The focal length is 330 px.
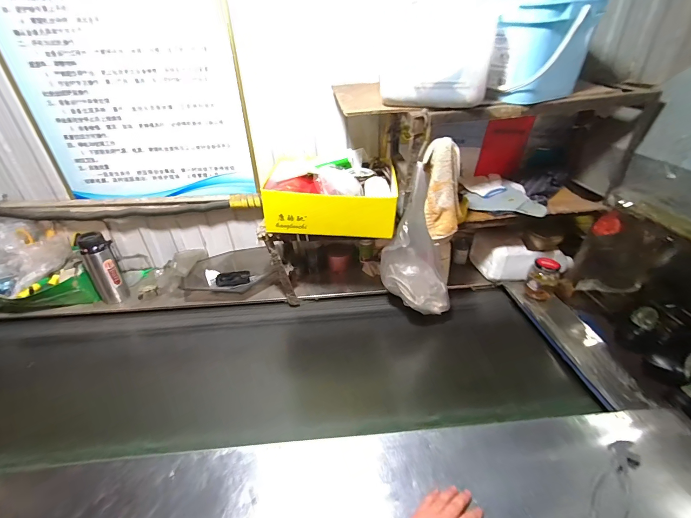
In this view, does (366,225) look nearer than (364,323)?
Yes

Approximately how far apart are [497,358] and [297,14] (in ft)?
3.431

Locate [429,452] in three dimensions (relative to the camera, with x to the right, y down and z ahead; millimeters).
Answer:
(161, 372, 632)

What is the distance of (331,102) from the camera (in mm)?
959

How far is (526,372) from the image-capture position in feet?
2.782

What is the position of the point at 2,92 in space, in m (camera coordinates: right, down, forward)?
(-0.941, -0.457, 0.902)

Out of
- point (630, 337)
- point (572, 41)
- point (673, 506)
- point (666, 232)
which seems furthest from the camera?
point (630, 337)

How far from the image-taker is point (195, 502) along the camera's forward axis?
1.860 ft

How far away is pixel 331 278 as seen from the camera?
119.6cm

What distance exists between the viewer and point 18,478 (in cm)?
62.4

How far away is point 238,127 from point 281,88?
17.2 cm

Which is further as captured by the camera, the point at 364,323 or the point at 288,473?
the point at 364,323

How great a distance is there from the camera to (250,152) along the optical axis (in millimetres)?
1035

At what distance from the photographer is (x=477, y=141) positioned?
1.050 meters

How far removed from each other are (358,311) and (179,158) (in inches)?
28.84

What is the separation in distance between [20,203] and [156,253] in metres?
0.406

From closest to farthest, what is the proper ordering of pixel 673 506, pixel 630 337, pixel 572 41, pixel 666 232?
pixel 673 506, pixel 572 41, pixel 666 232, pixel 630 337

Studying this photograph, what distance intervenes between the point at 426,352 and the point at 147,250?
3.360ft

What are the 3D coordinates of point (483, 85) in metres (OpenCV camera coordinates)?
(0.297, -0.374, 0.708)

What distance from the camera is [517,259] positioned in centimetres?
107.3

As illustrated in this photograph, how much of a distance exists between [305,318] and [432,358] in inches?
15.33

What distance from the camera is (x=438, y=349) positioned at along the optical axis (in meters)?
0.913
